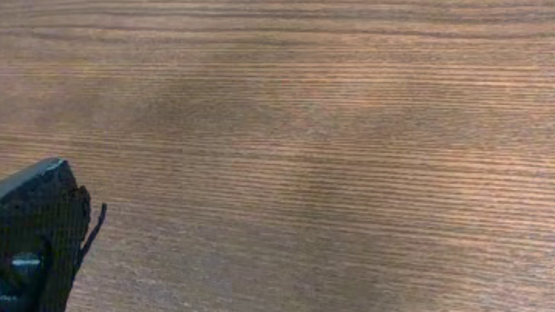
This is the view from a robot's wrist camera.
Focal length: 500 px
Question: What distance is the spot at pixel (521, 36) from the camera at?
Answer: Around 9.7 in.

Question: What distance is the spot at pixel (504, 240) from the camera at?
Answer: Around 8.0 in.

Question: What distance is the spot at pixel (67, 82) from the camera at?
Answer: Around 13.0 in.

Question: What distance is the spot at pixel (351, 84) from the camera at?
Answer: Around 10.4 in.

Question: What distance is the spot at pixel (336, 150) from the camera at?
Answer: Around 9.8 in.

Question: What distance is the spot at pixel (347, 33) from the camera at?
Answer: Around 11.1 in.

